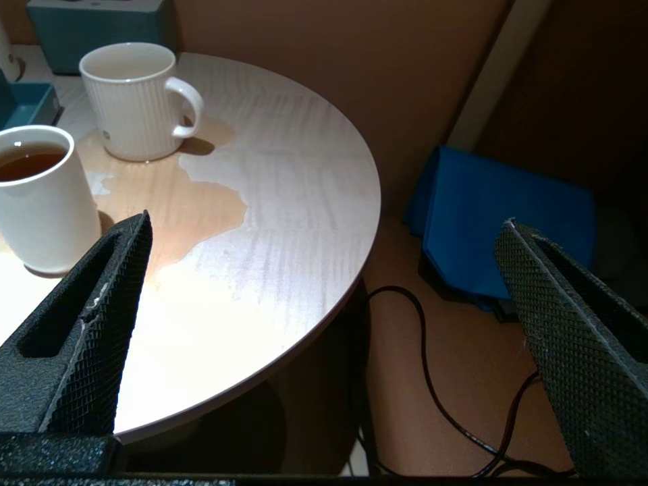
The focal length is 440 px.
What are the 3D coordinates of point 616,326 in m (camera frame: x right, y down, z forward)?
(0.057, 0.016, 0.087)

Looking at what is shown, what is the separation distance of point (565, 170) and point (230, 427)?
0.77 m

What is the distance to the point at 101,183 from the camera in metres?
0.43

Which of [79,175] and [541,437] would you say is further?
[541,437]

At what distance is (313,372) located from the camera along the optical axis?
0.84 metres

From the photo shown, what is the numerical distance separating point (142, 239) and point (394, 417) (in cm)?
54.6

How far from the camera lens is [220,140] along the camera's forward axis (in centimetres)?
49.6

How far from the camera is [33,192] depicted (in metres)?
0.28

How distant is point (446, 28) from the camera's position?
0.67 m

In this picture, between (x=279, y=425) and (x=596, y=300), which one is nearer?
(x=596, y=300)

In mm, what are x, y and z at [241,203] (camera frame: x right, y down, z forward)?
(-81, -38, 420)

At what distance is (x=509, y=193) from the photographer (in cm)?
70.6

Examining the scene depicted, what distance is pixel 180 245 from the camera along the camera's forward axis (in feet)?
1.25

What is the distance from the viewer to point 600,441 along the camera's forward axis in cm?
8.0

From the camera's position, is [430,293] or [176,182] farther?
[430,293]

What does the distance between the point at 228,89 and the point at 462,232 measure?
1.328ft

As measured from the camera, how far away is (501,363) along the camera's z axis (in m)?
0.64

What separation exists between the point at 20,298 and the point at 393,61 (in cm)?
62.0

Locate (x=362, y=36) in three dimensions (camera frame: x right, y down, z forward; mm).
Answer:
(58, -320, 677)

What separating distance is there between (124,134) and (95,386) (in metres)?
0.41

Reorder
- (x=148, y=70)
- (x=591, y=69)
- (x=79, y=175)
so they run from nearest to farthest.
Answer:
(x=79, y=175) < (x=148, y=70) < (x=591, y=69)

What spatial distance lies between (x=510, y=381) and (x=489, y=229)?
0.737 ft

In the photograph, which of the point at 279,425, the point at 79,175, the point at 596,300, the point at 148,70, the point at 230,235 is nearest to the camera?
the point at 596,300
